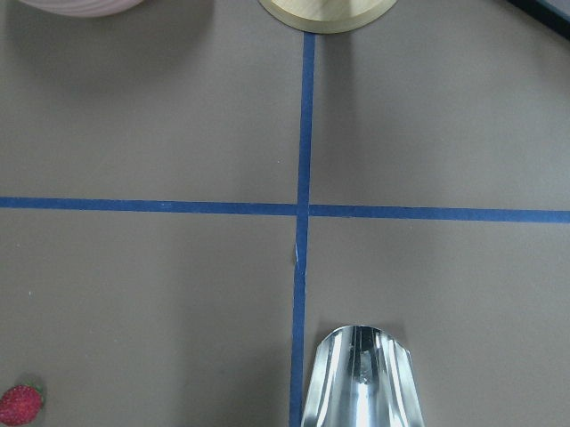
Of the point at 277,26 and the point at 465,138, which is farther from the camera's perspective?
the point at 277,26

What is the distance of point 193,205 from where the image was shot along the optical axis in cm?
36.0

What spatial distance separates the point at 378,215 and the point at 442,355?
0.123 m

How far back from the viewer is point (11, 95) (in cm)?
38.6

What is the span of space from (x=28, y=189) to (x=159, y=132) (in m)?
0.133

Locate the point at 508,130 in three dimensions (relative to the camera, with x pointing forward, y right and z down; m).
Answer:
(0.341, 0.185, -0.068)

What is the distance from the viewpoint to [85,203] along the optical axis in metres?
0.369

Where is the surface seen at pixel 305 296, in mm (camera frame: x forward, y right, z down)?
(344, 17, 71)

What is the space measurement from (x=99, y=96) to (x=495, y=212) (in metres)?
0.361

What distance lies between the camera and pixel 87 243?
0.366 meters

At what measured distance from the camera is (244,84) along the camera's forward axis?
36.5 cm

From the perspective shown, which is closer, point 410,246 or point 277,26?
point 410,246

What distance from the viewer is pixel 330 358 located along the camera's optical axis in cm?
32.3

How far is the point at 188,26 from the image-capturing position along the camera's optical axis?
0.375 meters

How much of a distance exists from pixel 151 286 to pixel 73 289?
0.072m

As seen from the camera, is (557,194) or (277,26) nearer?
(557,194)

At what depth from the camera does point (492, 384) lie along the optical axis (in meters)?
0.325

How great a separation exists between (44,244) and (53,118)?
0.116 metres

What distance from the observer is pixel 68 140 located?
1.235 ft

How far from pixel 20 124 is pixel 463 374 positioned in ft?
1.462

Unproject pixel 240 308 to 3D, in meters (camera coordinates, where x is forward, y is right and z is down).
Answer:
(0.349, -0.038, 0.081)
